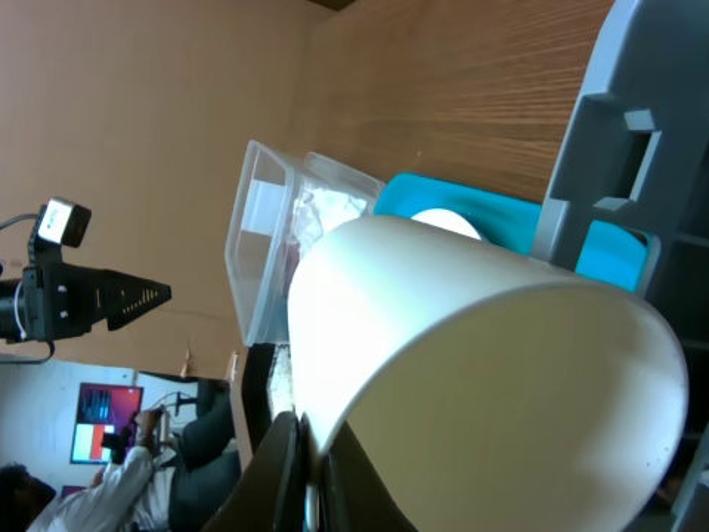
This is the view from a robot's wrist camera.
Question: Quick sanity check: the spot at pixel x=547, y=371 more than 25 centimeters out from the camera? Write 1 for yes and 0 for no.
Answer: 0

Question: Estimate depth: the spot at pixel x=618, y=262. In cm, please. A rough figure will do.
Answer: About 23 centimeters

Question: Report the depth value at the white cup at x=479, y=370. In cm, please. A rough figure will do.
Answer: About 14 centimeters

